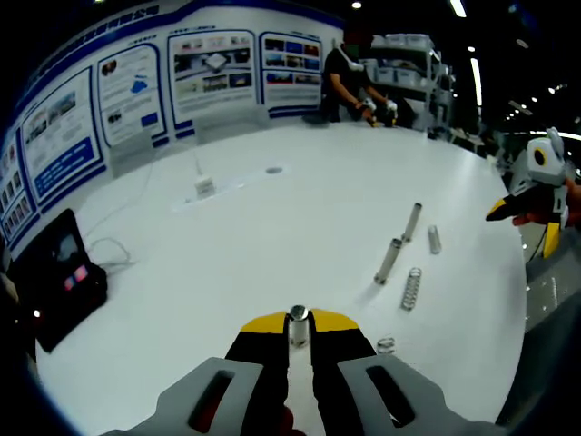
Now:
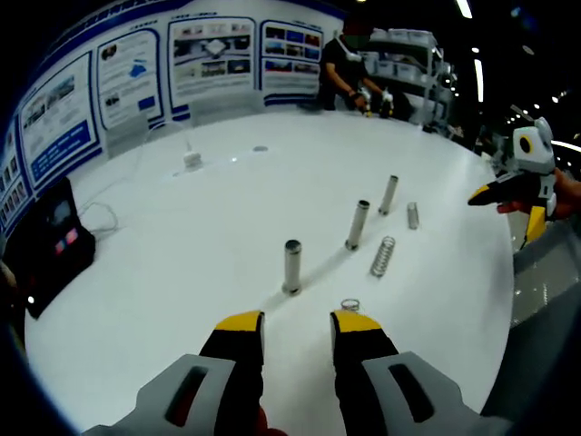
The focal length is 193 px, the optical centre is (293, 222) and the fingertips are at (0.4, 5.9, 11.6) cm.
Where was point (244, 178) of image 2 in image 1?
[261, 205]
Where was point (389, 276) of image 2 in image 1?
[418, 307]
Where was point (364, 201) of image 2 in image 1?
[396, 239]
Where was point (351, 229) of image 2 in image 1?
[382, 265]
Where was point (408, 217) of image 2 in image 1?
[430, 241]
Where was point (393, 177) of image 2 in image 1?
[417, 205]
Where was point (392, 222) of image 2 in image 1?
[416, 250]
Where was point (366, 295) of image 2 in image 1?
[399, 331]
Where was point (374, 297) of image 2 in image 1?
[406, 331]
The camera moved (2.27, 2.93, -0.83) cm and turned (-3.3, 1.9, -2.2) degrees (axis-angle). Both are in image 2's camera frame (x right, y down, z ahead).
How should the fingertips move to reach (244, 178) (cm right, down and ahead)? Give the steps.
Same point in image 1: (261, 205)
Lens distortion: too large to triangulate
Depth: about 32.5 cm
Right of the camera: about -8.6 cm
Down from the camera: about -7.8 cm
From the fingertips = (right, down, depth) - fingertips = (-8.6, -7.8, 32.5) - (0.4, 5.9, 11.6) = (-9.0, -13.7, 20.9) cm
Between the fingers? no
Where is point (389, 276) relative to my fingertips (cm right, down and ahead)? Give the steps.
Same point in image 1: (418, 307)
Lens distortion: too large to triangulate
Depth: about 17.4 cm
Right of the camera: about 9.8 cm
Down from the camera: about 5.5 cm
From the fingertips = (right, down, depth) - fingertips = (9.8, 5.5, 17.4) - (0.4, 5.9, 11.6) = (9.4, -0.4, 5.8) cm
Between the fingers? no
